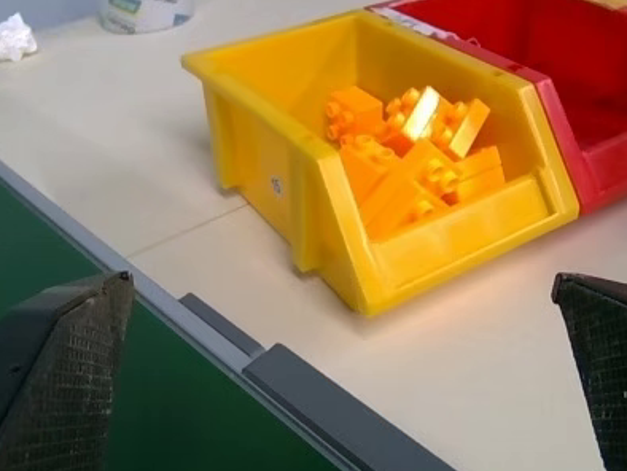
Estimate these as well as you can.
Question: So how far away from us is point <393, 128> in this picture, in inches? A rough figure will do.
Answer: 12

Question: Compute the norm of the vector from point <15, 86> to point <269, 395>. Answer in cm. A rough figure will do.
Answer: 44

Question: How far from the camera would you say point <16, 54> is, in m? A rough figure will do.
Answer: 0.54

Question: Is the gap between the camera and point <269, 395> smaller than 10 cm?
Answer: no

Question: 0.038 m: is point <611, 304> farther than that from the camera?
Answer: yes

